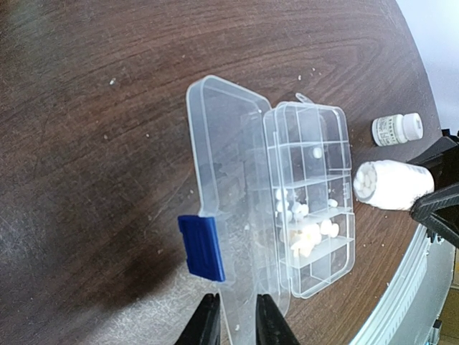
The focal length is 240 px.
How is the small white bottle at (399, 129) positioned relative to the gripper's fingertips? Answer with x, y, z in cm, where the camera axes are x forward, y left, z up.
(9.9, -15.6, 10.2)
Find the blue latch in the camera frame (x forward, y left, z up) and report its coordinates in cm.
(8.7, 1.4, -1.9)
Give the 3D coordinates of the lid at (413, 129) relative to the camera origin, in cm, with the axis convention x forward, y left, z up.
(18.2, -16.7, 4.7)
